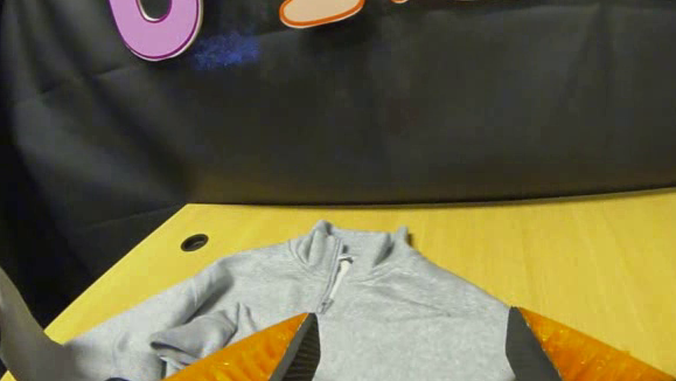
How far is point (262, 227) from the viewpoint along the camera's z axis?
2.060 feet

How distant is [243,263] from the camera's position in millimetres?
493

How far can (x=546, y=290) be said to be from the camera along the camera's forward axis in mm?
359

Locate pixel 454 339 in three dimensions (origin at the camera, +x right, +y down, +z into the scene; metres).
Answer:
(0.096, 0.151, 0.294)

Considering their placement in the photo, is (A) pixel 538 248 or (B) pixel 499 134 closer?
(A) pixel 538 248

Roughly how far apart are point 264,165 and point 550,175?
45.8cm

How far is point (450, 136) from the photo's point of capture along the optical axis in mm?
509

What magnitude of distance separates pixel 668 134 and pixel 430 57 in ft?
1.266

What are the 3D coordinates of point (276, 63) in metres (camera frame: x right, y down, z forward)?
(-0.097, -0.207, 0.518)

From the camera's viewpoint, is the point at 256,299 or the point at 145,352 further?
the point at 256,299

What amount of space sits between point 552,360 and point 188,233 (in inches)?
25.90

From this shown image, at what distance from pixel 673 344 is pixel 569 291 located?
14.4cm

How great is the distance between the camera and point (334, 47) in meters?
0.488

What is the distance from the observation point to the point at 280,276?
0.468 metres

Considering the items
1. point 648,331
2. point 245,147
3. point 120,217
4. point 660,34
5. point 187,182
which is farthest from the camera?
point 120,217

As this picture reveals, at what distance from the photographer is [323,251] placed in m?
0.493

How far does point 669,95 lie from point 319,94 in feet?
1.713

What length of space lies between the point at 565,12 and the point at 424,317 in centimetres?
45.6

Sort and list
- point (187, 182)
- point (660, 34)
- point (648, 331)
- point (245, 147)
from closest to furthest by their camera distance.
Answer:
1. point (648, 331)
2. point (660, 34)
3. point (245, 147)
4. point (187, 182)

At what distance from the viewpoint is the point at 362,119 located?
21.08 inches

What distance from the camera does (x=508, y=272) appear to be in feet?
1.331

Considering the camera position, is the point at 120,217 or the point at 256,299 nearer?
the point at 256,299

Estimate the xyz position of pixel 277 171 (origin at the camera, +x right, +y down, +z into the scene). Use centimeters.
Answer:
(-10.3, -3.5, 62.3)
